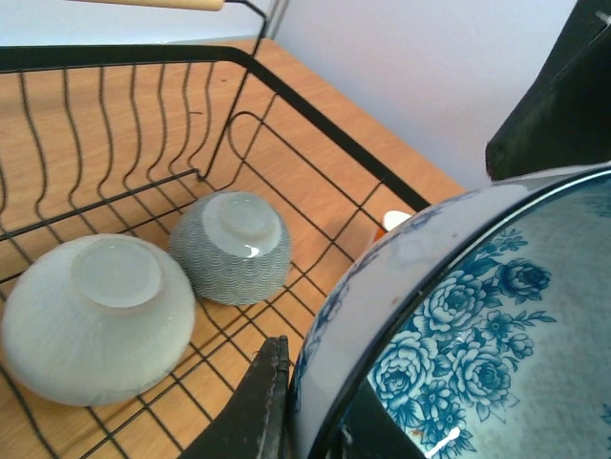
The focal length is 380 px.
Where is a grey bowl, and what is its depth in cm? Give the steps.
Position in the image: (234, 244)
Edges: (201, 199), (266, 299)
Apparent span = sqrt((266 - 201)^2 + (299 - 199)^2) = 119 px
Real span: about 10.5 cm
Distance from the camera = focal length * real span / apparent span = 380 * 10.5 / 119 = 33.5 cm
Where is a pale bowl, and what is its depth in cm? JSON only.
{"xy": [95, 316], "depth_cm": 21.4}
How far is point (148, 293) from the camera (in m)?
0.234
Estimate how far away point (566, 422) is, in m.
0.112
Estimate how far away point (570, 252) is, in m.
0.099
